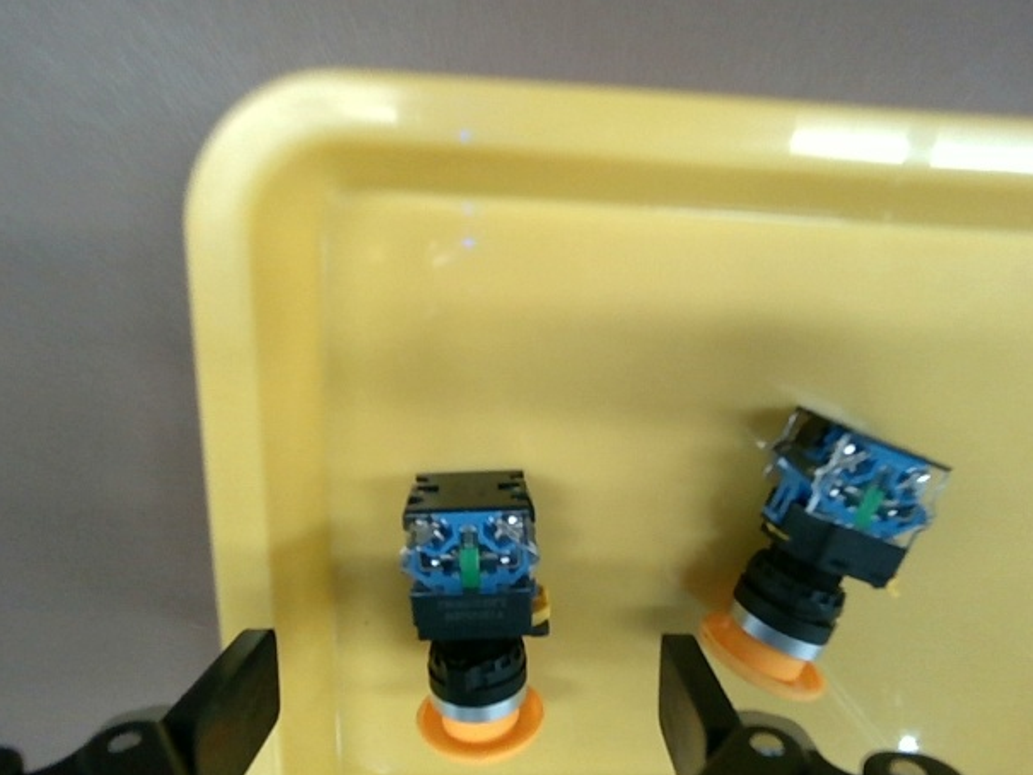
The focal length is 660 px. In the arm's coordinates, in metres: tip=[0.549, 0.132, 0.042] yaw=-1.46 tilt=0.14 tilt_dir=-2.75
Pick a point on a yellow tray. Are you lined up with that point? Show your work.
Yellow tray: at (586, 287)
Spot straight below the gripper: (477, 614)
Offset right in the picture ≈ 0.033 m
Offset up in the picture ≈ 0.085 m
Picture right, in the arm's axes = (cos(yaw), sin(yaw)) = (cos(-1.46), sin(-1.46)) = (0.111, -0.994)
Picture up, in the arm's axes = (-sin(yaw), cos(yaw)) = (0.994, 0.111)
Move = offset right × picture right + offset up × picture up = 0.033 × (0.111, -0.994) + 0.085 × (0.994, 0.111) = (0.088, -0.023) m
Goal = tip + move = (0.549, 0.132) + (0.088, -0.023) = (0.637, 0.109) m
Distance to move = √(0.088² + (-0.023)²) = 0.091 m
Lined up (within 0.02 m)? 0.091 ≥ 0.02, so no
